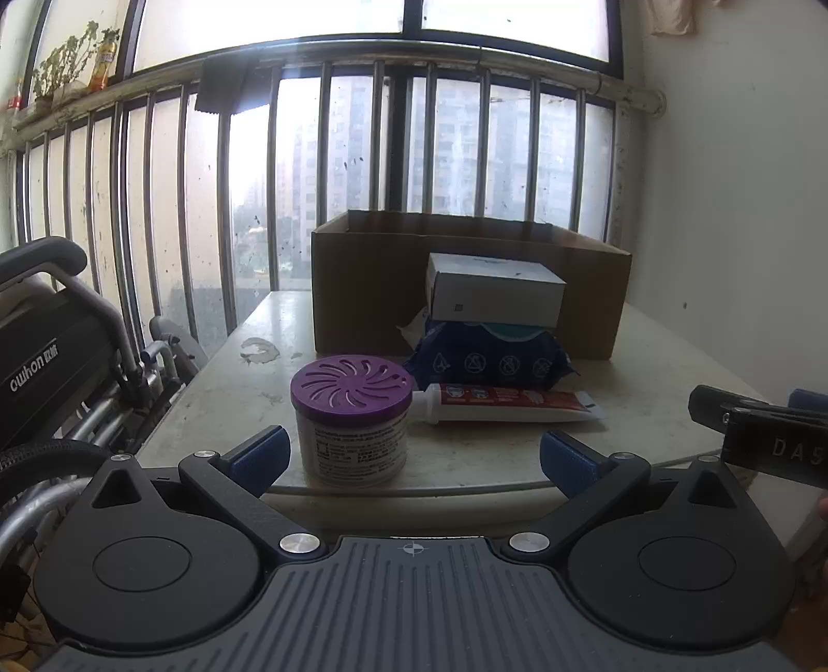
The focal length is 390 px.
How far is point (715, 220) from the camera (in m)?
0.580
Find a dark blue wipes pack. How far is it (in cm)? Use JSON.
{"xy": [489, 362], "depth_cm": 26.8}
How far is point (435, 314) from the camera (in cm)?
26.1
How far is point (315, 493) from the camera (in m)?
0.188
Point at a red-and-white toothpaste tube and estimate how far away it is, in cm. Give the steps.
Pixel: (510, 403)
Opposite edges: (507, 388), (507, 422)
Size in pixels = 422 - 388 = 34 px
Actual size ≈ 2.2 cm
Depth = focal length × actual size / size in pixels = 390 × 2.2 / 34 = 25.2 cm
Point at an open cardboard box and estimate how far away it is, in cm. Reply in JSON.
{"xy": [361, 289], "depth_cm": 31.5}
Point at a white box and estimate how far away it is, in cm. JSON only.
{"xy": [493, 291], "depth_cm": 25.5}
